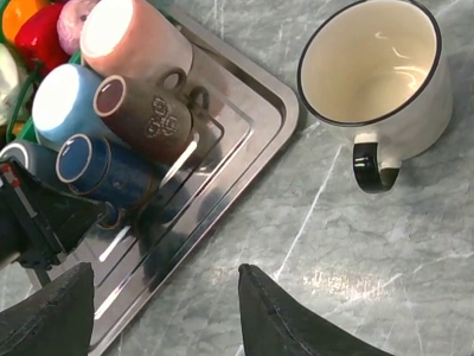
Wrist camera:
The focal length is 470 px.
[request] In a re-render with exponential distance fog, which would show weaker contrast, the light blue mug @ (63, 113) or the black handle?
[reply] the light blue mug
[request] If the two vertical halves of the frame changed places, would the black handle be found to the right of the centre line?
[reply] no
[request] To close the gap between the black handle and the light blue mug by moving only the black handle, which way should the arm slide it in the image, right or left?
[reply] left
[request] Scrolling through this picture from its lower end, which of the light blue mug or the black handle do you come across first?
[reply] the black handle
[request] Measuring the gap starting at the gripper and ending at the light blue mug, which direction would the ruler point, from the camera's view, right or left?
[reply] left
[request] Using top-left origin pixel coordinates, which of the light blue mug or the black handle has the minimum vertical coordinate?
[reply] the light blue mug
